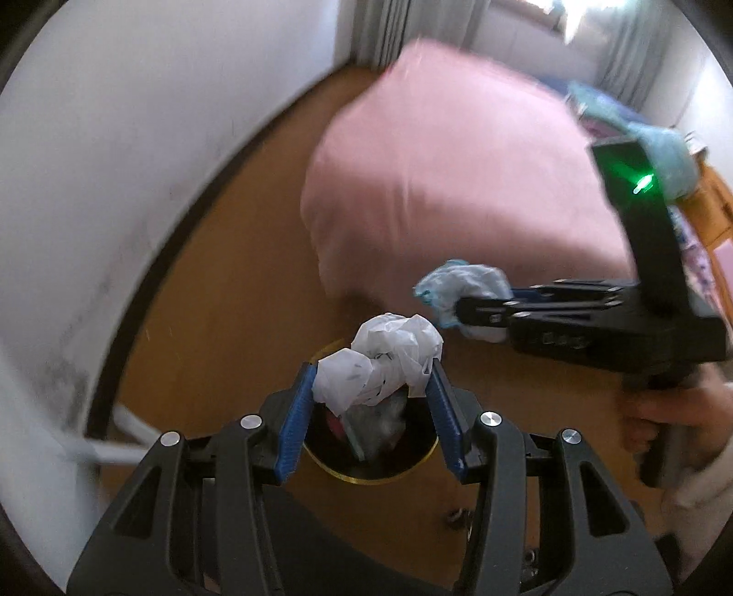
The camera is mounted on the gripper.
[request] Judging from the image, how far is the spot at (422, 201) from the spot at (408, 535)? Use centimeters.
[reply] 73.7 centimeters
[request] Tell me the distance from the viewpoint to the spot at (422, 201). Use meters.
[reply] 0.400 meters
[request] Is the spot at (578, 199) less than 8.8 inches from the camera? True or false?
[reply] false
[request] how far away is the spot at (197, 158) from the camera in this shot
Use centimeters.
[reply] 72.7 centimeters
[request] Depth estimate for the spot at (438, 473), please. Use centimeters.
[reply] 58.7 centimeters
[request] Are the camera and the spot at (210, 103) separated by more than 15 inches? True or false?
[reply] true
